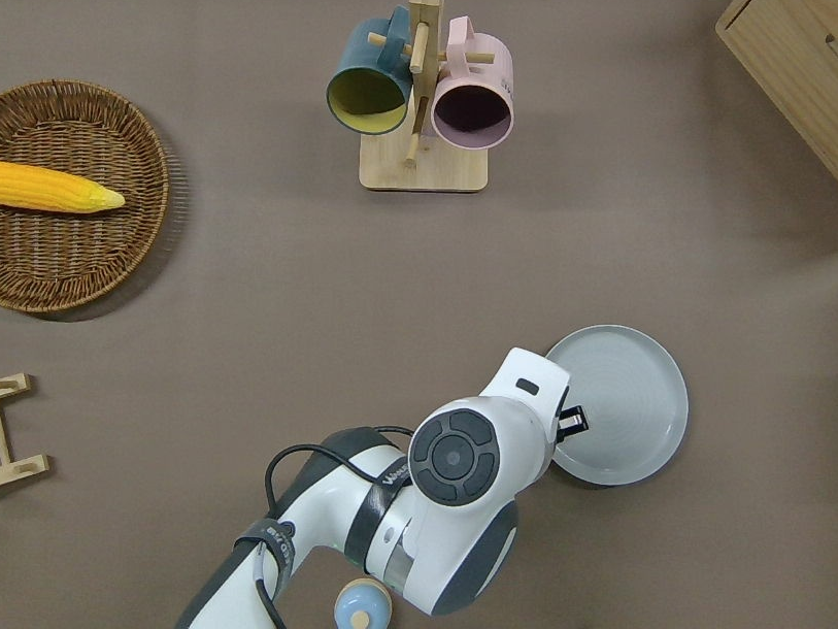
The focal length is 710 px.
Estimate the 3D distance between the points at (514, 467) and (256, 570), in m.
0.198
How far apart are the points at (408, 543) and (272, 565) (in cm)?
10.2
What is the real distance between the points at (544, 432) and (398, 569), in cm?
17.4
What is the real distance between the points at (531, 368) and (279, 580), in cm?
28.1
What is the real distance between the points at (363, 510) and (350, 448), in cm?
5.4
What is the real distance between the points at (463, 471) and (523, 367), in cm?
17.2
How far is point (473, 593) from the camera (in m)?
0.551
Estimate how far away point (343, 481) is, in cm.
58.2
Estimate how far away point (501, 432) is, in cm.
53.5
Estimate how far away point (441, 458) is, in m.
0.526
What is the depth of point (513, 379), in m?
0.669
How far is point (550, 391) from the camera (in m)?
0.658
